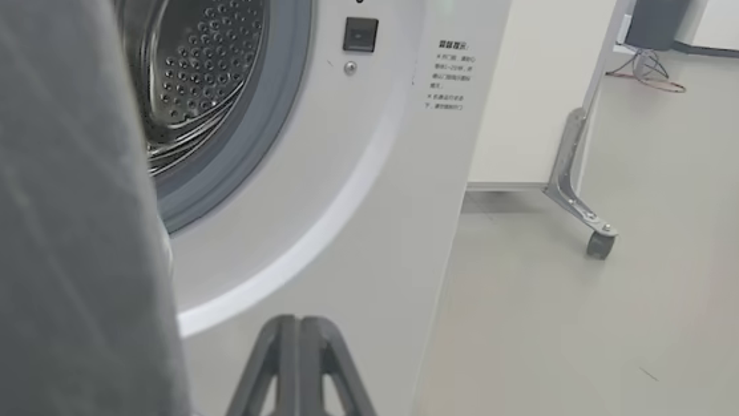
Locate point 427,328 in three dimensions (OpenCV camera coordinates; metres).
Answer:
(0.048, 0.102, 0.563)

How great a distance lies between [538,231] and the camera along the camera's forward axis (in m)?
1.336

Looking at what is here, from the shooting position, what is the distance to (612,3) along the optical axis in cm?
122.5

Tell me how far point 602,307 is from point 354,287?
717mm

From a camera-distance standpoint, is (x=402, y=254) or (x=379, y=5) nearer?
(x=379, y=5)

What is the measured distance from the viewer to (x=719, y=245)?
141.4cm

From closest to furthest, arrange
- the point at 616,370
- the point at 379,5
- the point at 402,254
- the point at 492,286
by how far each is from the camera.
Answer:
1. the point at 379,5
2. the point at 402,254
3. the point at 616,370
4. the point at 492,286

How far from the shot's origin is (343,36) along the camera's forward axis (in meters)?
0.452

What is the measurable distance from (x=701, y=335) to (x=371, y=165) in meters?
0.821

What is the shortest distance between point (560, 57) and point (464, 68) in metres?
0.842

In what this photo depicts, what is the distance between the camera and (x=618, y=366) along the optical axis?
976mm

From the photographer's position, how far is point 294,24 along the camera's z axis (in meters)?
0.434

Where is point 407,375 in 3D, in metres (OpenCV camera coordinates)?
(0.033, 0.147, 0.581)

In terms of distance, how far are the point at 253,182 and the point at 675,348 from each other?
0.816 meters

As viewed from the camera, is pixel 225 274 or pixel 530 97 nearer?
pixel 225 274

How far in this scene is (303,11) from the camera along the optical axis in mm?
432

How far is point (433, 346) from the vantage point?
93.5 cm

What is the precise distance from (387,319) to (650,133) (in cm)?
173.2

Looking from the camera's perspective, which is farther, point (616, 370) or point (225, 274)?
point (616, 370)

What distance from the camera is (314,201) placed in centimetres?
49.7

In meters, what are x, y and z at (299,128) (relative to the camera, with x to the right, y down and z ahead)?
(-0.050, -0.057, 0.474)

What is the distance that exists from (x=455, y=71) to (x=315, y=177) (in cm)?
12.2

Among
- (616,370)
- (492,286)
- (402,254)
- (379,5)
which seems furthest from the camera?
(492,286)
